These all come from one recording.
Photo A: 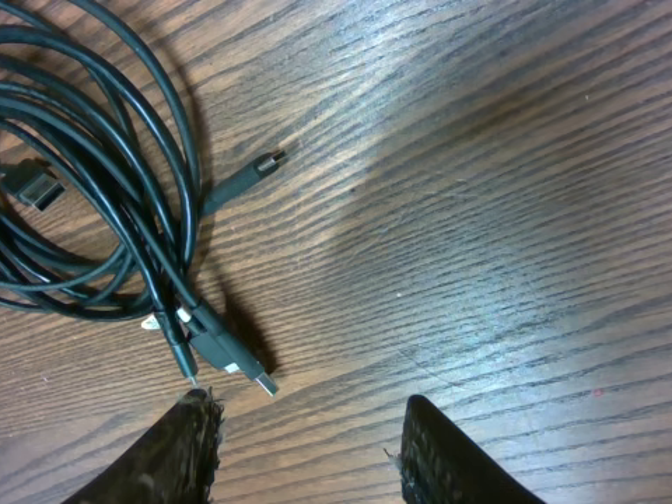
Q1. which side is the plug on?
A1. left

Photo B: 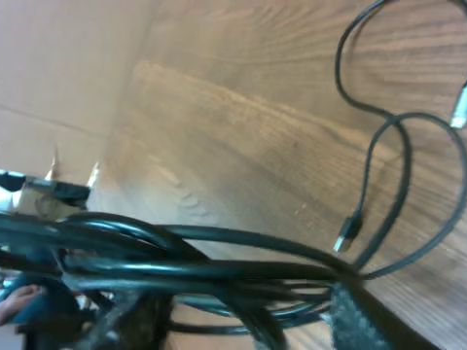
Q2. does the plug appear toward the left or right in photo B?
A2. right

